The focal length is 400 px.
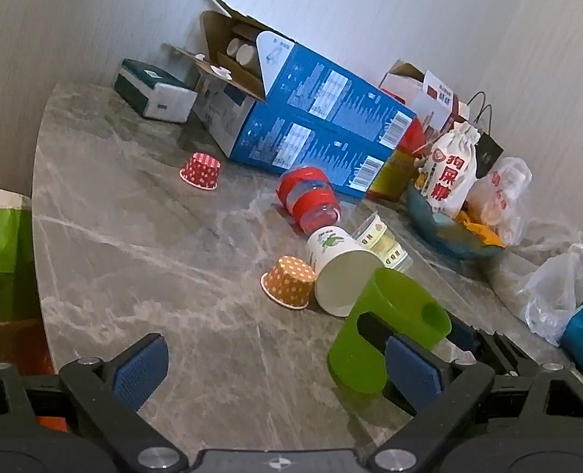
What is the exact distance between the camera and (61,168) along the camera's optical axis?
1.167ft

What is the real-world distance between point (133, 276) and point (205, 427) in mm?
132

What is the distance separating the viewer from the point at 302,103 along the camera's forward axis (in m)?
0.59

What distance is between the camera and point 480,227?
2.236ft

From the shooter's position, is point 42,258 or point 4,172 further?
point 4,172

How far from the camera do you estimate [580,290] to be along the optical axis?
706 millimetres

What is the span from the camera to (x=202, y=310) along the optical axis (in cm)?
29.2

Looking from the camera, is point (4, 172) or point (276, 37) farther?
point (4, 172)

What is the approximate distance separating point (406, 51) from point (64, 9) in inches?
32.15

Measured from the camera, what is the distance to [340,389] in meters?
0.29

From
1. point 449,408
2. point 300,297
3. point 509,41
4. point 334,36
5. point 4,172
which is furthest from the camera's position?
point 509,41

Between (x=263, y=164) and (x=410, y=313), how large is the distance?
1.334ft

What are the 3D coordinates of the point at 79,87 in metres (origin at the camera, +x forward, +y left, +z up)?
(0.578, 0.357, 0.257)

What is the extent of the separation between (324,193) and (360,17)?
58.3 centimetres

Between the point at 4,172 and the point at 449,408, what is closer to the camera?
the point at 449,408

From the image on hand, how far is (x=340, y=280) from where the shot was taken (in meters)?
0.36

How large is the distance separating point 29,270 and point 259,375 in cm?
29.4

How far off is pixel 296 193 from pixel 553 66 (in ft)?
3.38

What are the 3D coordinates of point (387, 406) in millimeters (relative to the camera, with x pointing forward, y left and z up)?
(299, -79, -138)

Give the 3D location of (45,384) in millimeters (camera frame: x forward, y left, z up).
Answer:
(80, 60, -36)

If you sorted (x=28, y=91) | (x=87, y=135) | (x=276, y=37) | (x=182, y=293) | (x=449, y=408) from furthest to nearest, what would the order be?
1. (x=28, y=91)
2. (x=276, y=37)
3. (x=87, y=135)
4. (x=182, y=293)
5. (x=449, y=408)

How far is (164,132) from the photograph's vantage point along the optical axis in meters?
0.58

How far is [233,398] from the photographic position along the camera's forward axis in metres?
0.24
